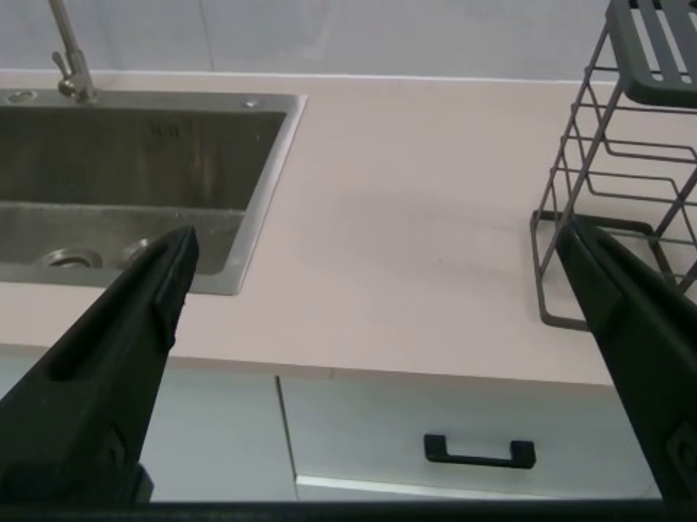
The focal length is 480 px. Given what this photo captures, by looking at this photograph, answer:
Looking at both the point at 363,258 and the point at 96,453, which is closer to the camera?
the point at 96,453

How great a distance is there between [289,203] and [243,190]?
0.806 ft

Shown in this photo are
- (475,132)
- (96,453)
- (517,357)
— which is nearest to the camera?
(96,453)

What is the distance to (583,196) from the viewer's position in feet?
1.72

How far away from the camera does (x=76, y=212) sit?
0.75m

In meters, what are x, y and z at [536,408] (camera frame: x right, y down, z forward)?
(0.152, 0.119, 0.380)

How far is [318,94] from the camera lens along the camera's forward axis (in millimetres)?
715

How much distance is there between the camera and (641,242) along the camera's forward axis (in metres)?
0.46

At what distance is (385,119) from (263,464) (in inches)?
18.26

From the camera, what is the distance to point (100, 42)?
2.525 ft

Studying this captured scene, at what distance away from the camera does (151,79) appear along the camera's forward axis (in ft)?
2.54

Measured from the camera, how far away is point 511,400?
14.87 inches

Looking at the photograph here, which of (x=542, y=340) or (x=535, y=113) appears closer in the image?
(x=542, y=340)

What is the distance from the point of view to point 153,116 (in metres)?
0.69

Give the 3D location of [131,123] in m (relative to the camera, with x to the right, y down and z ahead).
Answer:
(-0.320, -0.202, 0.693)

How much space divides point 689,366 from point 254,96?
0.71m

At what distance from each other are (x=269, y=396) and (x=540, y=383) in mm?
216

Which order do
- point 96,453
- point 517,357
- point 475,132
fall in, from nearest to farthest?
point 96,453 → point 517,357 → point 475,132

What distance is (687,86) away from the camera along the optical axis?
0.27 m

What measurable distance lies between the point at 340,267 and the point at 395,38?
0.48 m

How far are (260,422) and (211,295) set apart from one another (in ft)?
0.42

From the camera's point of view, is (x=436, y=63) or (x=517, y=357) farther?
(x=436, y=63)

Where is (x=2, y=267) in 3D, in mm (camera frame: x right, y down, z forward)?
(-315, 6, 424)
